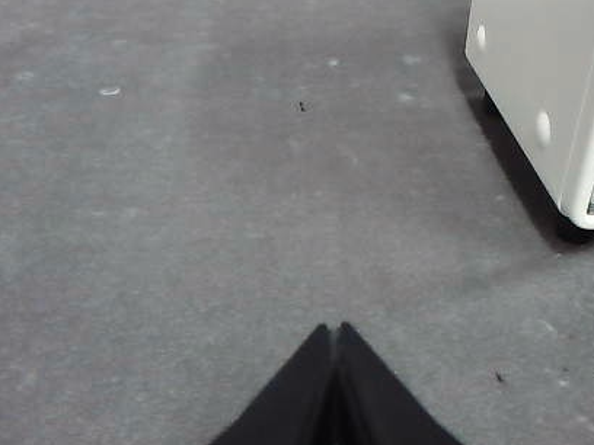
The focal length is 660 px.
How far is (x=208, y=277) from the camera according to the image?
326mm

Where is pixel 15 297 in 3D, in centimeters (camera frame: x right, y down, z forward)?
(-13.0, 3.4, 31.9)

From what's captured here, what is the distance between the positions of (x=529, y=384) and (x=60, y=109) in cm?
36.8

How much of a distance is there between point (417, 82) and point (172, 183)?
21.8 cm

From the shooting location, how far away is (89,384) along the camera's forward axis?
275 mm

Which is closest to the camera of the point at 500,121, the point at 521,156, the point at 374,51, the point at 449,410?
the point at 449,410

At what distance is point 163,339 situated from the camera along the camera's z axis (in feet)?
0.962

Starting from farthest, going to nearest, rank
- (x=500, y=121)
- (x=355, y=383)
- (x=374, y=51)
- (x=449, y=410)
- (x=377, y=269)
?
1. (x=374, y=51)
2. (x=500, y=121)
3. (x=377, y=269)
4. (x=449, y=410)
5. (x=355, y=383)

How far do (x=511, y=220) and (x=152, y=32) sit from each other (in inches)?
15.42

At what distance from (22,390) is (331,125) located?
25.6 cm

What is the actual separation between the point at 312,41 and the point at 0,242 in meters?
0.328

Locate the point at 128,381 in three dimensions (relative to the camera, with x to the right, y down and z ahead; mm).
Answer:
(-67, 64, 275)

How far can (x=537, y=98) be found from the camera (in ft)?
1.086

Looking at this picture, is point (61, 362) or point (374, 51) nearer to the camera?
point (61, 362)

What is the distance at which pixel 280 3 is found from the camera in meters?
0.665

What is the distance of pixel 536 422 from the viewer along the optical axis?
0.251 meters

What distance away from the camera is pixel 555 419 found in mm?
251

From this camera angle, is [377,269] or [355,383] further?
[377,269]

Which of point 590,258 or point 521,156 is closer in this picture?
point 590,258

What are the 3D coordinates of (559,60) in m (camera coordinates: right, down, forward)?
(0.123, -0.076, 0.301)

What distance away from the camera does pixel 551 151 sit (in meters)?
0.316

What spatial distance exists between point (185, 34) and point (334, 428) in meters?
0.538

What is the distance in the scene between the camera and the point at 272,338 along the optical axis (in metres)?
0.292
